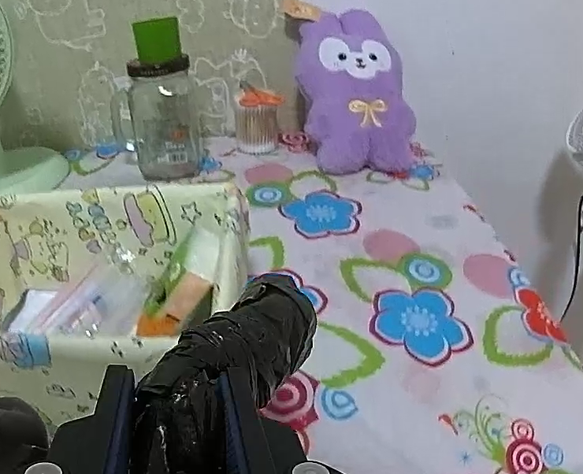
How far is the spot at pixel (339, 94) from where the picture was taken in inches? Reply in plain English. About 21.6 in from the camera.
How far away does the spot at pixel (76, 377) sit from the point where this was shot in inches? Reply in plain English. The spot at pixel (76, 377) sits about 8.2 in away.
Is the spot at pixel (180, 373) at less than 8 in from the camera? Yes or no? yes
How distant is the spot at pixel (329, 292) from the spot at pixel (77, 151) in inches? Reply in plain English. Looks like 17.9 in.
